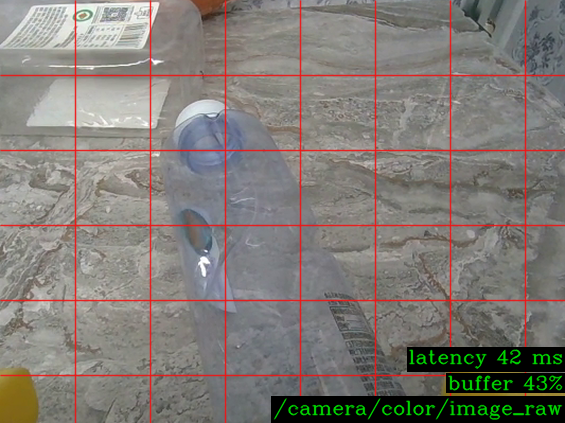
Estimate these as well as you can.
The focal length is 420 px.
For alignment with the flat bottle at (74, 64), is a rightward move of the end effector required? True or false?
False
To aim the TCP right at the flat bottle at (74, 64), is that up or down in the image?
Up
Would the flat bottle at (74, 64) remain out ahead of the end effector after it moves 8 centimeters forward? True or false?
True
